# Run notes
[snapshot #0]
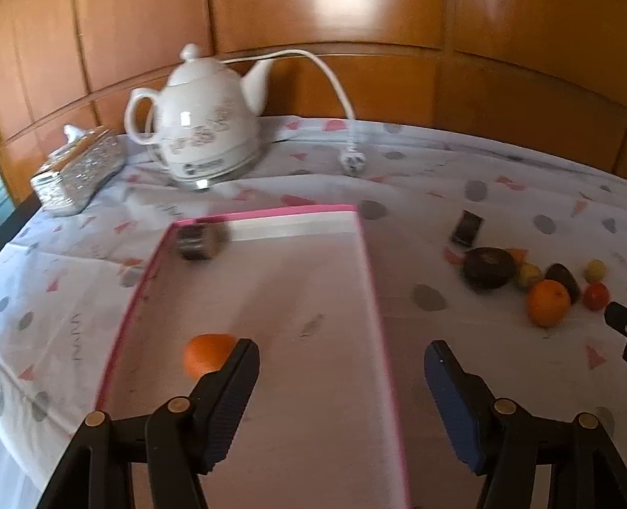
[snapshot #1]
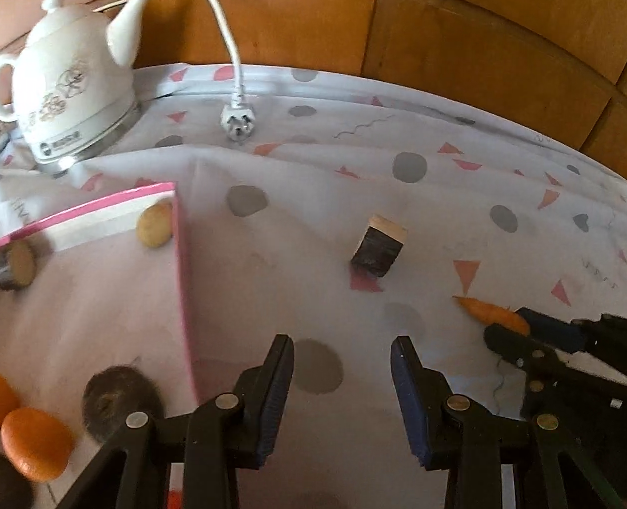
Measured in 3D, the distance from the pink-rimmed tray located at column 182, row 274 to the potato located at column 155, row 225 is 5 cm.
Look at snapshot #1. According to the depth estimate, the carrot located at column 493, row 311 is 17 cm from the camera.
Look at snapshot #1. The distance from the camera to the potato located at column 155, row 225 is 17 cm.
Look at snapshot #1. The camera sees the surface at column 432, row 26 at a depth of 27 cm.
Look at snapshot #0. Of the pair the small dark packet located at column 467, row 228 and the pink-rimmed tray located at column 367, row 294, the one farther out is the small dark packet.
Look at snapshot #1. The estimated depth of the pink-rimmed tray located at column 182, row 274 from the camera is 15 cm.
